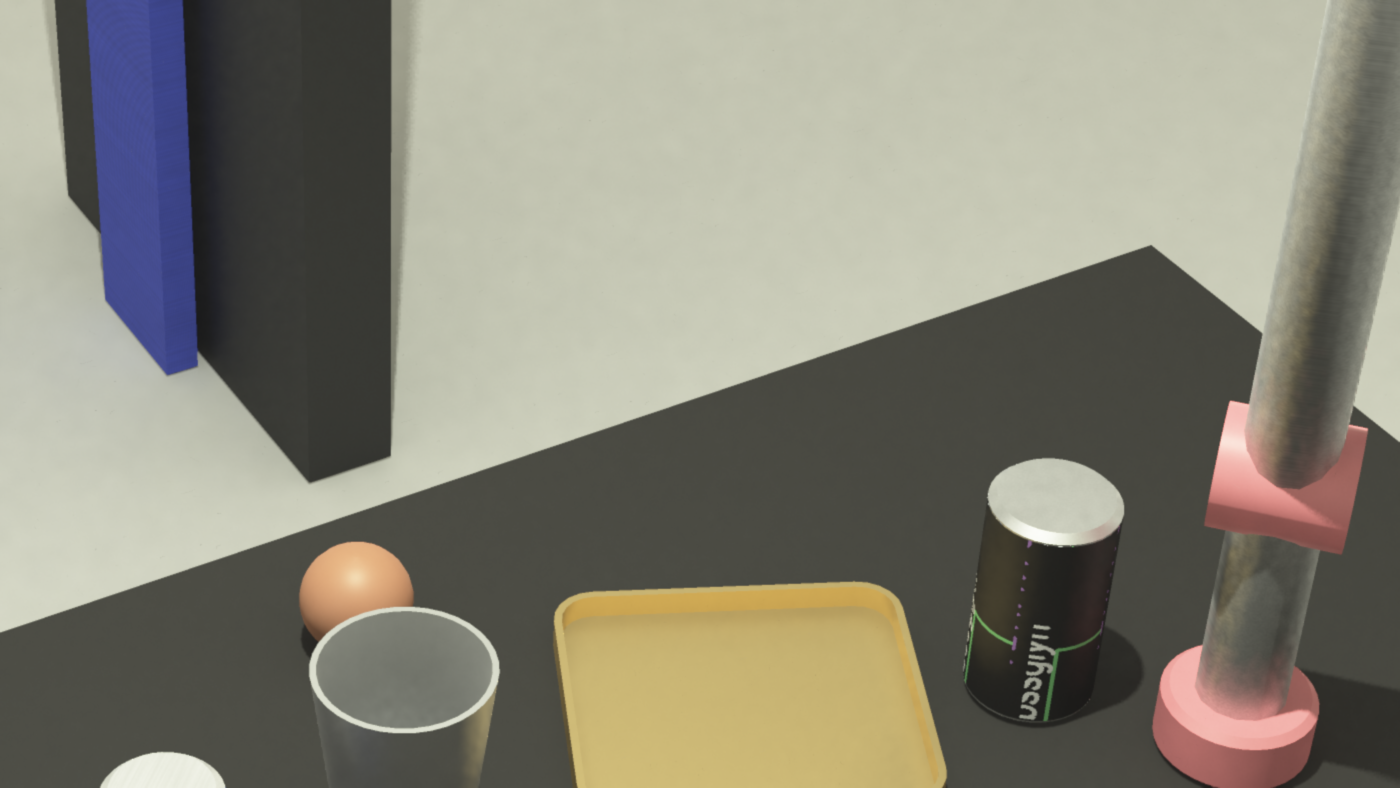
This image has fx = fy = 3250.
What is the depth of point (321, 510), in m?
3.12
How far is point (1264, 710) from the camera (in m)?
1.58
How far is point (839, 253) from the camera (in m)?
3.52
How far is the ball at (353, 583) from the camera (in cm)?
159.5
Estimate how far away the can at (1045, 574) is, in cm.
163.7
